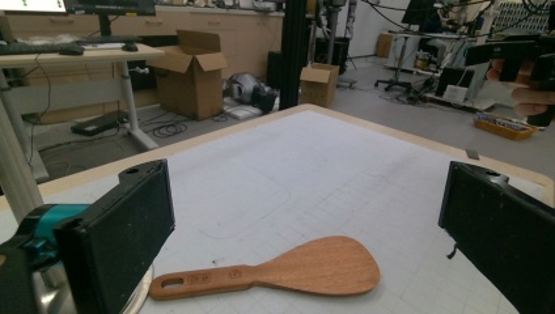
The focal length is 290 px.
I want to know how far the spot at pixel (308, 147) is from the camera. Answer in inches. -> Roughly 21.9 in
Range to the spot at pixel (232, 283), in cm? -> Roughly 26.6 cm
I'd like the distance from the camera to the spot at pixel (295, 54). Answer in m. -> Roughly 1.479 m
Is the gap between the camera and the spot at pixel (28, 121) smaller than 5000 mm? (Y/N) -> Y
